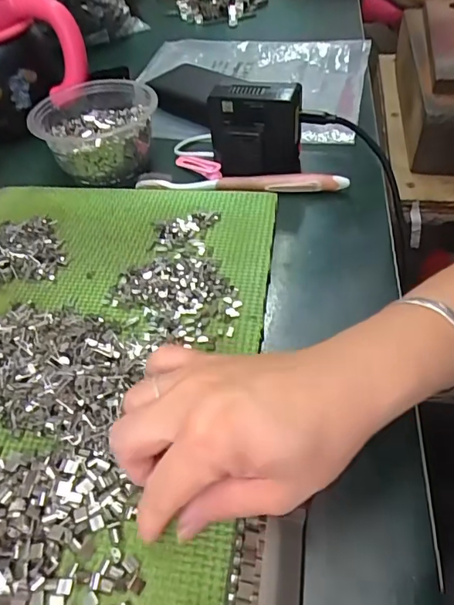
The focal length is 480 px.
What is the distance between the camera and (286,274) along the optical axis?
0.360m

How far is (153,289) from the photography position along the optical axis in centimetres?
33.8

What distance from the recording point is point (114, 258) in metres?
0.376

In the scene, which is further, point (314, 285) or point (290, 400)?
point (314, 285)

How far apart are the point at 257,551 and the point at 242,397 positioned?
0.245 ft

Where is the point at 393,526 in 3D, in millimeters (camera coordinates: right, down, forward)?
(80, 108, 232)

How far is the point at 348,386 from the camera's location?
0.209 m

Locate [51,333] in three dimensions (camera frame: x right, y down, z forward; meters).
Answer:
(-0.108, 0.019, 0.298)

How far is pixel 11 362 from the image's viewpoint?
0.929ft

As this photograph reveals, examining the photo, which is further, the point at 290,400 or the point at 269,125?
the point at 269,125

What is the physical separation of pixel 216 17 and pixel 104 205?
504 mm

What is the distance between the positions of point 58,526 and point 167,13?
0.800 meters

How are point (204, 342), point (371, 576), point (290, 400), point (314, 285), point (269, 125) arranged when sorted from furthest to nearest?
point (269, 125) > point (314, 285) > point (204, 342) > point (371, 576) > point (290, 400)

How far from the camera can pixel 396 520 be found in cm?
23.3

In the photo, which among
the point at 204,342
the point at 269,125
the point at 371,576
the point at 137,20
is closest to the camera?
the point at 371,576

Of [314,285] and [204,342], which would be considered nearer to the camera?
[204,342]

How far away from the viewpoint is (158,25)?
773 mm

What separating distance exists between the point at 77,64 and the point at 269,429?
0.446 metres

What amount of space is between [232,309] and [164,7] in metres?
0.697

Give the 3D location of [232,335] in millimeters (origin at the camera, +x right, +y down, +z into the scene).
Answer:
(3, 21, 312)

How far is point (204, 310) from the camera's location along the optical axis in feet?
1.070

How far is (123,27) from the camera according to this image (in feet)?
2.464

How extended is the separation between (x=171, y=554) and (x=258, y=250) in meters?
0.218
